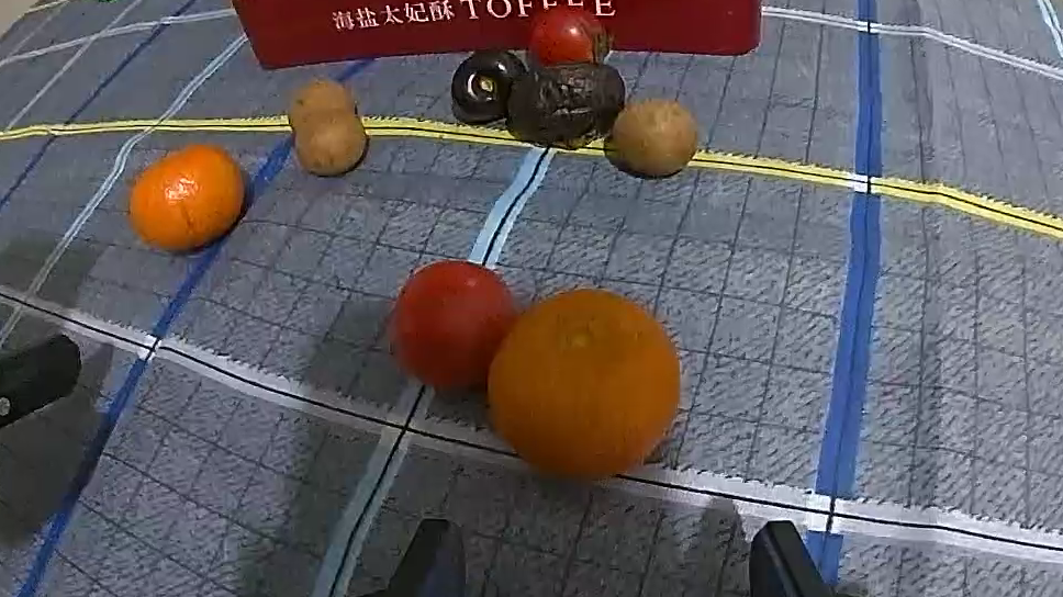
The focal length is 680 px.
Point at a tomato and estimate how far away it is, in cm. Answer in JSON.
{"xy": [450, 325], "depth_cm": 15.3}
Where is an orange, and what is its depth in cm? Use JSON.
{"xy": [582, 381], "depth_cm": 13.5}
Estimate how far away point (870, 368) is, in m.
0.164
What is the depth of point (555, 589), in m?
0.141
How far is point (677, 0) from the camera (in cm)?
22.6
